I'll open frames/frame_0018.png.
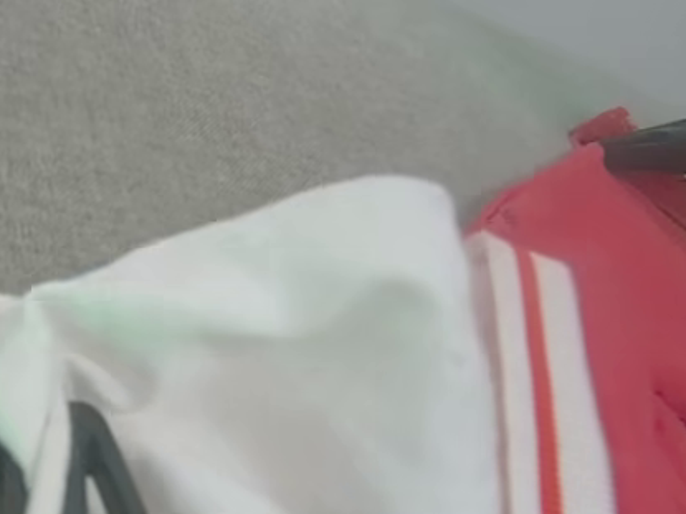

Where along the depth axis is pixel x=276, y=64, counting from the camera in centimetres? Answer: approximately 20.9 centimeters
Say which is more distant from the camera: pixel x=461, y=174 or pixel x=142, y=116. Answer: pixel x=461, y=174
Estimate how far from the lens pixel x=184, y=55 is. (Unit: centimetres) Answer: approximately 18.5 centimeters
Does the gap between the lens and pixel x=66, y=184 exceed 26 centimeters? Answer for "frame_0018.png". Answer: no
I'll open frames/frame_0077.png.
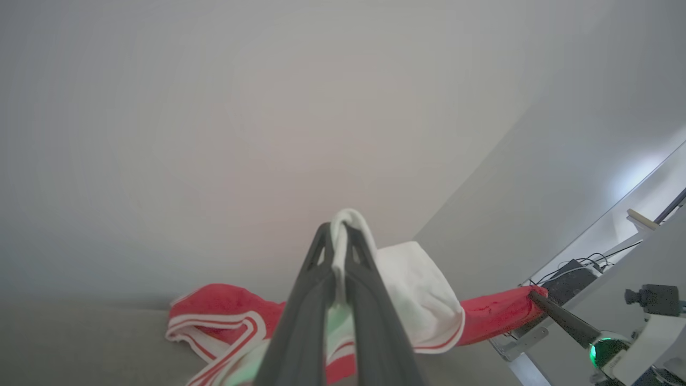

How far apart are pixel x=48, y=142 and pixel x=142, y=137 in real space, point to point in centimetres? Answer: approximately 9.0 centimeters
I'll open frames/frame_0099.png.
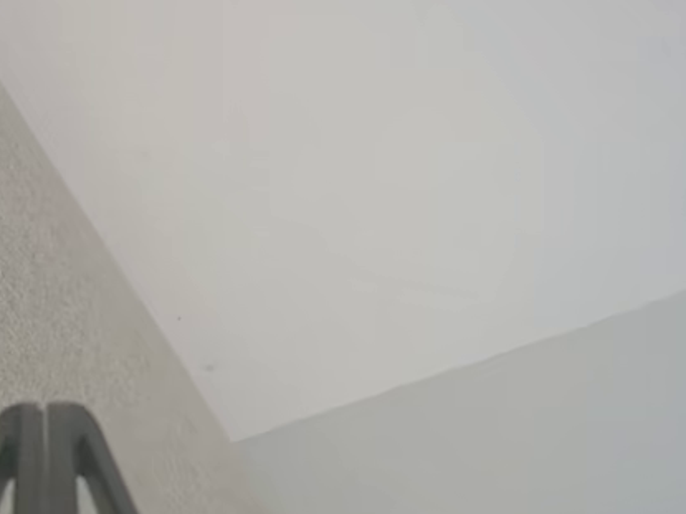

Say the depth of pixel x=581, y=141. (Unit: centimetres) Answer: approximately 67.7 centimeters
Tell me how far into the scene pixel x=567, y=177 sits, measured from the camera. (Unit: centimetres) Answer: approximately 69.5 centimeters
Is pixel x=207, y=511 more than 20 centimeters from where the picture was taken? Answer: yes
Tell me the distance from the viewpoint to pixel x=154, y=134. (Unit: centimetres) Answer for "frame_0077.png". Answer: approximately 30.3 centimeters
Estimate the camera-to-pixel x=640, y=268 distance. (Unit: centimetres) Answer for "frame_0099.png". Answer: approximately 74.4 centimeters
